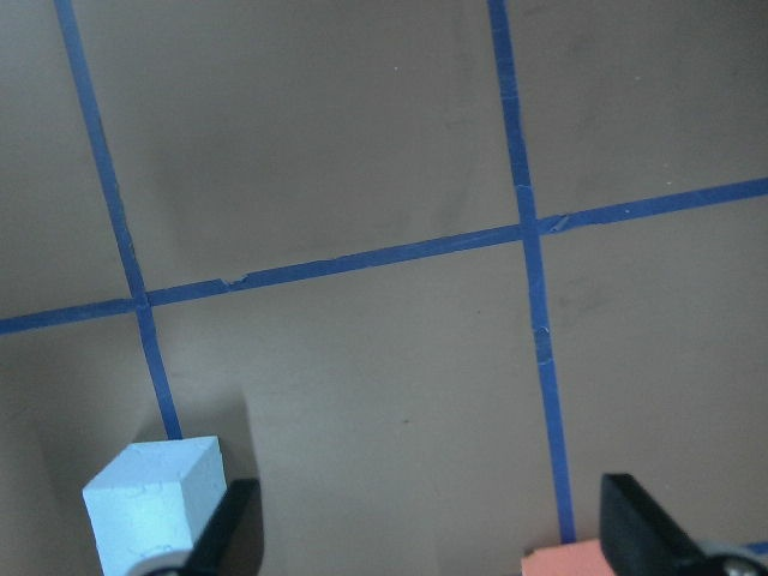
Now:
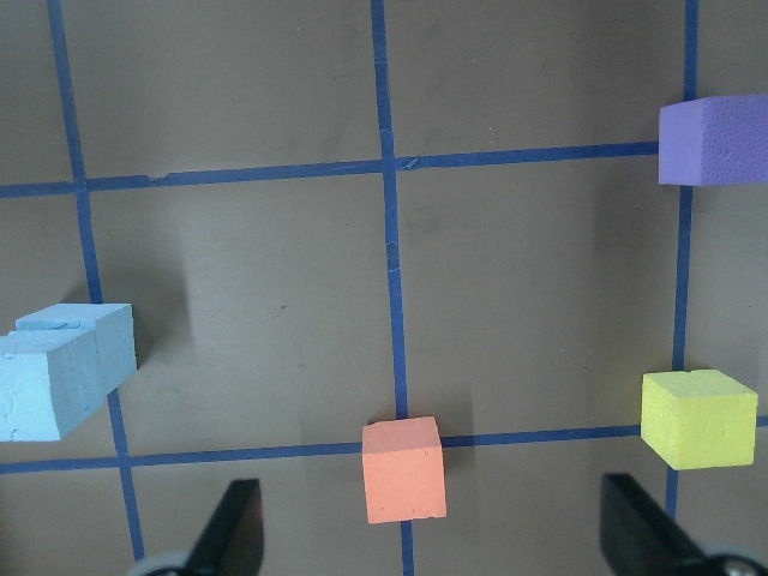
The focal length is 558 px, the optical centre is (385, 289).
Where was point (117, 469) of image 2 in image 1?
out of view
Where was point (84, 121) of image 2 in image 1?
[135, 222]
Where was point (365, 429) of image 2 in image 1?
[523, 560]
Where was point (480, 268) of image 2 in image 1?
[661, 348]
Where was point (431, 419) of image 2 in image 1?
hidden
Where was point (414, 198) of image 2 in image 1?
[567, 269]
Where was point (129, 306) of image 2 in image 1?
[214, 439]
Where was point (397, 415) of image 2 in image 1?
[562, 540]
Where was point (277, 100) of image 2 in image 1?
[376, 164]
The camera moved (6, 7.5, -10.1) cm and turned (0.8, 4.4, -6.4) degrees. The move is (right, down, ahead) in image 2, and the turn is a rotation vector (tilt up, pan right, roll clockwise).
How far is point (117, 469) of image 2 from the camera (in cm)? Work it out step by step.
Match in image 1: out of view, so can't triangulate
Estimated depth ~ 48.4 cm
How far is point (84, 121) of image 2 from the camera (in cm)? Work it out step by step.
Match in image 1: (135, 222)
Lens distortion: small
Corrected for the turn = (135, 222) rotated by (-0.8, -4.4, 6.4) degrees = (91, 197)
Parallax in y = 197 - 121 = 76 px
Pixels from centre = 197 - 289 = -92 px
Depth = (focal length * move down - pixels from centre * move ahead) / parallax = (558 * 7.5 - (-92) * (-10.1)) / 76 = (4185 - 929.2) / 76 = 3255.8 / 76 = 42.8 cm
